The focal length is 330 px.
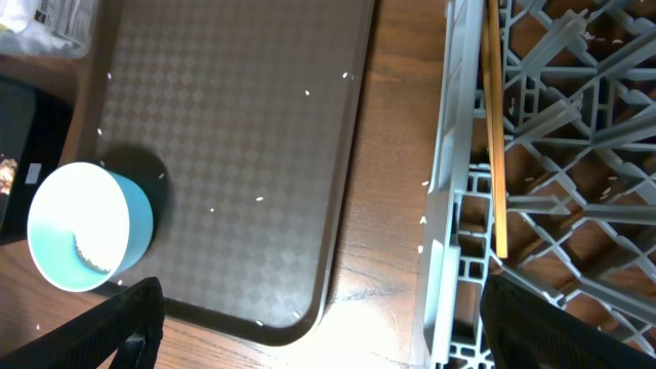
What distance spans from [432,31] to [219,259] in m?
0.29

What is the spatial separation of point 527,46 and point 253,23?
0.25m

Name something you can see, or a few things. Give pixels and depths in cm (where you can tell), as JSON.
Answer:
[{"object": "brown serving tray", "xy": [236, 134], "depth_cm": 32.9}, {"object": "rack", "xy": [461, 205]}]

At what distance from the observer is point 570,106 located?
18.0cm

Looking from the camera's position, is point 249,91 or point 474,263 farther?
point 249,91

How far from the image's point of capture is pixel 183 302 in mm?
330

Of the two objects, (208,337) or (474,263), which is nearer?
(474,263)

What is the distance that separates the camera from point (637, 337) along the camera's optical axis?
0.23 meters

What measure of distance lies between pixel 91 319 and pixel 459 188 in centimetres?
17.4

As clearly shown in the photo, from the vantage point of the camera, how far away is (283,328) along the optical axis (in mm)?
305

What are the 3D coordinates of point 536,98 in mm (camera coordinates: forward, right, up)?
(254, 163, 65)

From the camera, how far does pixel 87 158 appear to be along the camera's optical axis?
0.37 meters

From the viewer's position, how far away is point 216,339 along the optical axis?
32.5 centimetres

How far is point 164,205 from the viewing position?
1.123 ft

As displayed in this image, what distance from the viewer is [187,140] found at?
0.34 m

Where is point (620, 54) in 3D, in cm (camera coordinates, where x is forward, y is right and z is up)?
(23.0, 20.6, 8.9)

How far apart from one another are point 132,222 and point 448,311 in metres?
0.27

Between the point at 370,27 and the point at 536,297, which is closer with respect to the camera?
the point at 536,297
